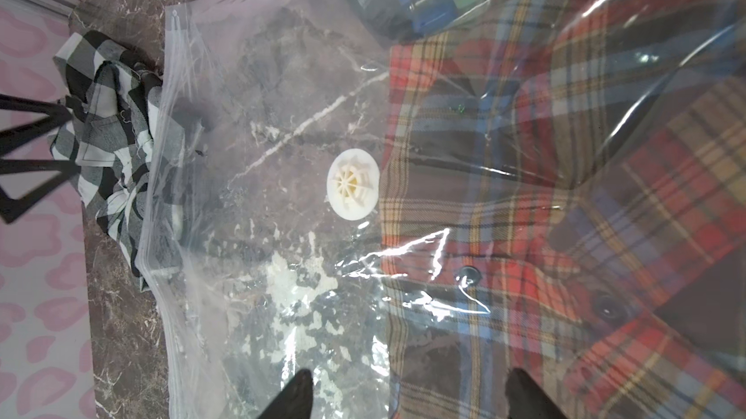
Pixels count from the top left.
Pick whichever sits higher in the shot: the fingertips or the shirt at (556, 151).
The shirt at (556, 151) is higher in the shot.
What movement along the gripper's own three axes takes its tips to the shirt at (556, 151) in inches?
2.8 inches to the right, 2.0 inches up and 3.2 inches forward to get there.
